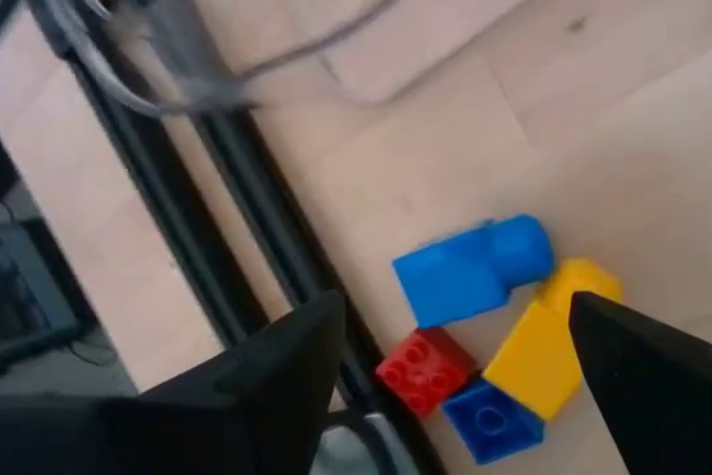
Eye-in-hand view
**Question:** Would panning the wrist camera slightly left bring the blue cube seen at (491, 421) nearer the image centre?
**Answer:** no

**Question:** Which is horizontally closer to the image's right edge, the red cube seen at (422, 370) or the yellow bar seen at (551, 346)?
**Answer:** the yellow bar

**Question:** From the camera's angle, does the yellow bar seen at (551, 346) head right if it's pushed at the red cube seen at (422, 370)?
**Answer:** no

